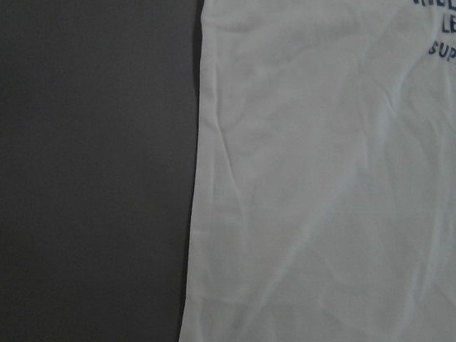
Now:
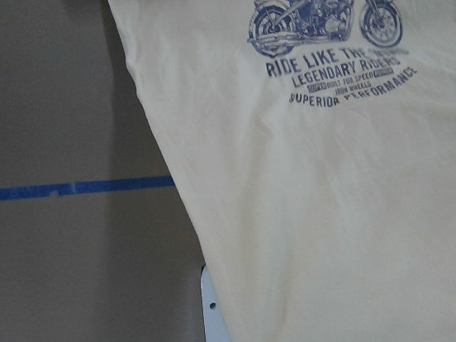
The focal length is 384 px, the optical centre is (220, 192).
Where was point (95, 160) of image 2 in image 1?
out of view
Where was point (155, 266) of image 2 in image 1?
out of view
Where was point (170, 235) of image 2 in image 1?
out of view
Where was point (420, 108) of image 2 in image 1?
out of view
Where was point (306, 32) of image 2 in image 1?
out of view
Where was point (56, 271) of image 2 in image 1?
out of view
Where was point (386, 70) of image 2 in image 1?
out of view
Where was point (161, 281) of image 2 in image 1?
out of view
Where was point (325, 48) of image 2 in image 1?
out of view
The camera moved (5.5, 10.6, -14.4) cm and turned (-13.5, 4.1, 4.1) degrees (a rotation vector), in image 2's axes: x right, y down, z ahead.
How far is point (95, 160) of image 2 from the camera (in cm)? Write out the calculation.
Same point in image 1: out of view, so can't triangulate
Depth: about 34.3 cm
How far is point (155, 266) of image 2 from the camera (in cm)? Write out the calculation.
Same point in image 1: out of view, so can't triangulate
Depth: about 36.3 cm
